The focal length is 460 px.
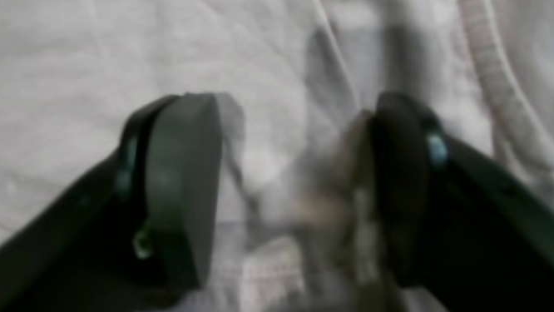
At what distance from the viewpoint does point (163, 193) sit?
8.3cm

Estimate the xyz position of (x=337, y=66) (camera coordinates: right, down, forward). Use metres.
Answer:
(0.015, -0.023, 0.115)

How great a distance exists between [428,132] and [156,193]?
0.051m

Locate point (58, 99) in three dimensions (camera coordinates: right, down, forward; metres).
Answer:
(-0.055, -0.014, 0.117)

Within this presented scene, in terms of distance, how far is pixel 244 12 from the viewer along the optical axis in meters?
0.116

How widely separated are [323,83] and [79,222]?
0.066m

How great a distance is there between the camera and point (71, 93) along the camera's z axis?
117 mm

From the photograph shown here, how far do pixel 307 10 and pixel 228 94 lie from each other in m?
0.029

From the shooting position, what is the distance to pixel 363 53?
115 millimetres

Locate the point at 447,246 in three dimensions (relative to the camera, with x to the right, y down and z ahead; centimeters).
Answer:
(3.2, 1.7, 8.6)

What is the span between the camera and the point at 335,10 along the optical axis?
114 millimetres

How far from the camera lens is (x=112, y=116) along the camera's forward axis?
0.387 feet

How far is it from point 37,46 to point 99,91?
0.063ft

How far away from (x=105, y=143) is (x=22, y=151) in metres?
0.020

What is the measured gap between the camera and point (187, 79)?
118 mm

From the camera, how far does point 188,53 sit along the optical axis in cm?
11.8

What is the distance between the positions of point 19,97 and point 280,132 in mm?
66

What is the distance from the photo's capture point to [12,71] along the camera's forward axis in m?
0.117
